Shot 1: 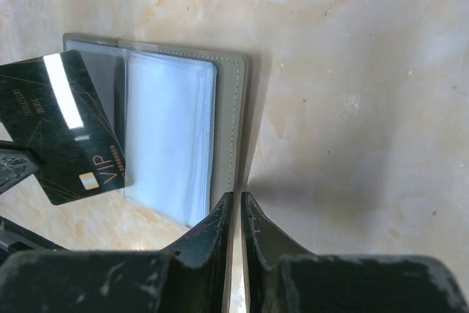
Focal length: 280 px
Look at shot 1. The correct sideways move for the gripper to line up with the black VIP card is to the left.
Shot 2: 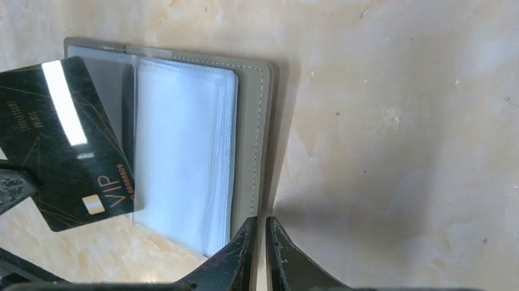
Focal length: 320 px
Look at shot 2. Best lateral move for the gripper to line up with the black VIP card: left.
